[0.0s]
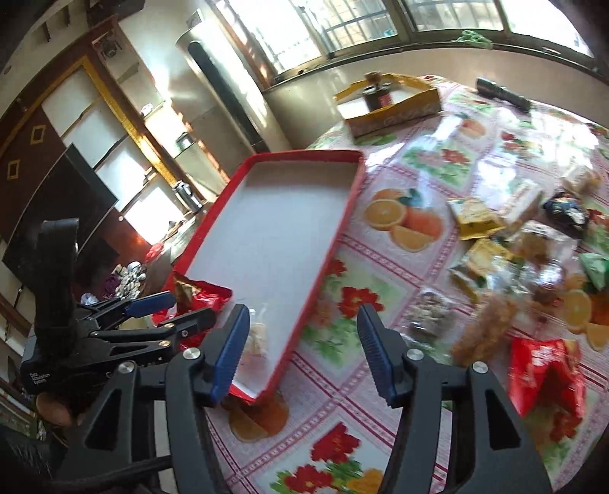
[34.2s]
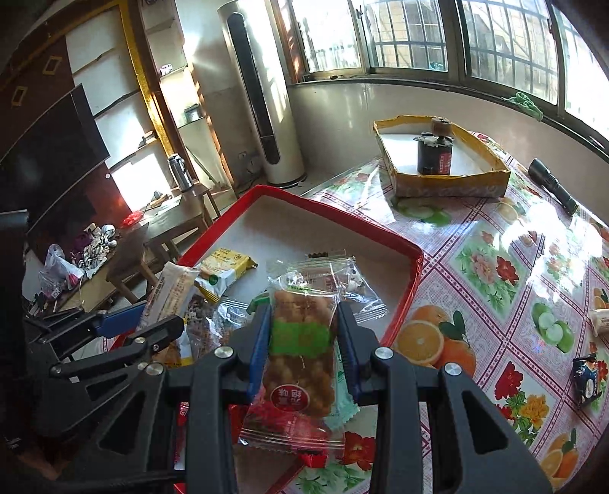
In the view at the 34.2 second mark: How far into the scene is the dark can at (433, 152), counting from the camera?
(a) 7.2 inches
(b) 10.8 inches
(b)
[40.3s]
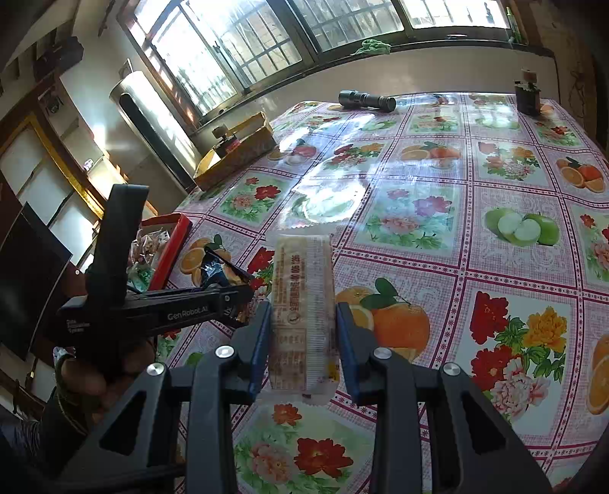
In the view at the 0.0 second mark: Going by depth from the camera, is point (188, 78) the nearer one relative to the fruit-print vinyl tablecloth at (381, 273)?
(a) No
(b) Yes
(a)
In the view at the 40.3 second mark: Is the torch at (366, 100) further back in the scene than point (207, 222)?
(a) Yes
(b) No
(a)
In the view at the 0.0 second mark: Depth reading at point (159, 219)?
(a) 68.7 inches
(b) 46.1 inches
(a)
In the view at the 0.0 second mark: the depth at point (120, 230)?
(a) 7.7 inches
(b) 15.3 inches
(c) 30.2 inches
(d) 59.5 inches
(d)
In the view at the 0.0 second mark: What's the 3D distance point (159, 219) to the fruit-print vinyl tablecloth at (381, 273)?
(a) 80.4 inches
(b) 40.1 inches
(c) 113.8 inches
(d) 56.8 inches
(a)
